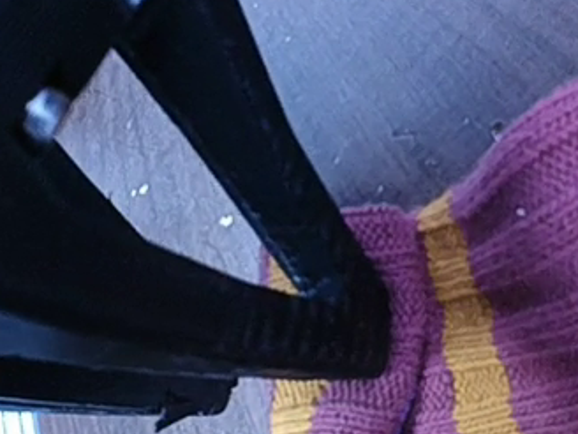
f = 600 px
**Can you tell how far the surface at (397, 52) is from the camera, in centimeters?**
Approx. 11.5 cm.

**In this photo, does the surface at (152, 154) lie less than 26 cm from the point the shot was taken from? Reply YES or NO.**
YES.

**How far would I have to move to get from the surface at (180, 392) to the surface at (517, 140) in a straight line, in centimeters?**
Approx. 7.3 cm.

